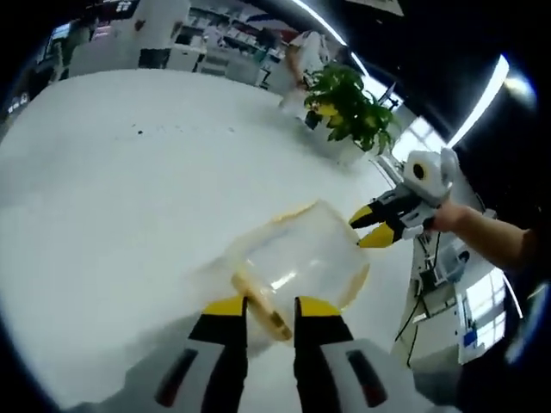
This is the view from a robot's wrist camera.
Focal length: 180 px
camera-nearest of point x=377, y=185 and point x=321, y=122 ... Point x=321, y=122
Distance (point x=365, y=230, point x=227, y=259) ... 36.9 cm
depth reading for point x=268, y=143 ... 43.2 cm
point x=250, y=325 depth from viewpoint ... 16.2 cm
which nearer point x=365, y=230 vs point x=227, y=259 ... Point x=227, y=259
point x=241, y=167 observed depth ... 31.5 cm
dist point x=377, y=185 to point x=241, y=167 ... 79.4 cm
